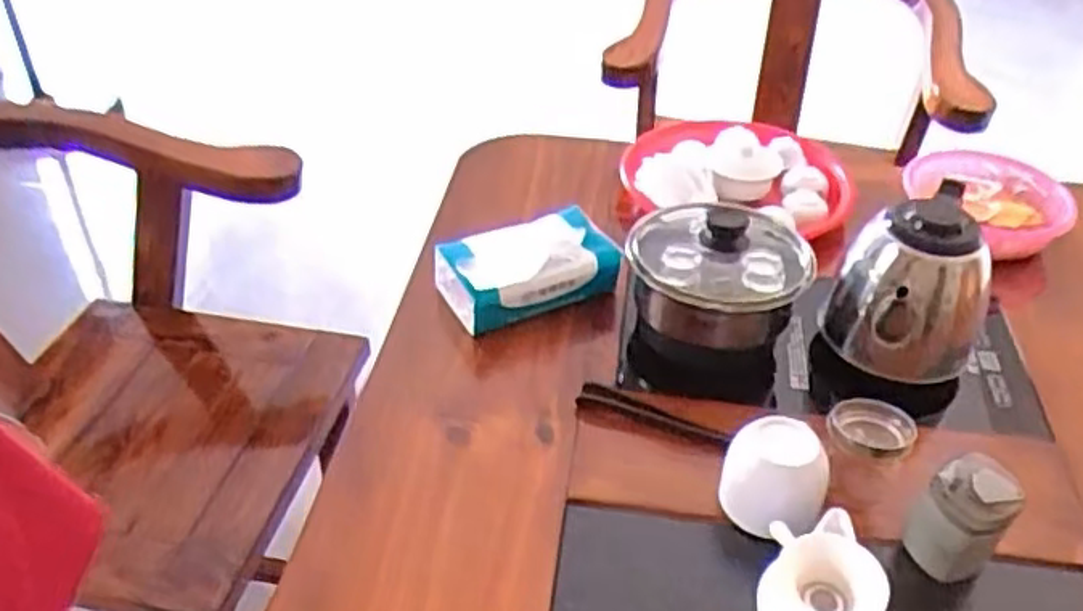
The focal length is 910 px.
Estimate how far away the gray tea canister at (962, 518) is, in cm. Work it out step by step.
Endpoints: (997, 461), (923, 572)
Actual span: about 9.3 cm
Apparent span = sqrt((997 - 923)^2 + (572 - 461)^2) = 133 px
Depth = focal length * actual span / apparent span = 910 * 9.3 / 133 = 63.6 cm
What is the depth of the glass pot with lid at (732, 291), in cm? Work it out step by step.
Endpoints: (719, 202), (719, 401)
Actual span: about 18.3 cm
Apparent span = 401 - 202 = 199 px
Depth = focal length * actual span / apparent span = 910 * 18.3 / 199 = 83.7 cm
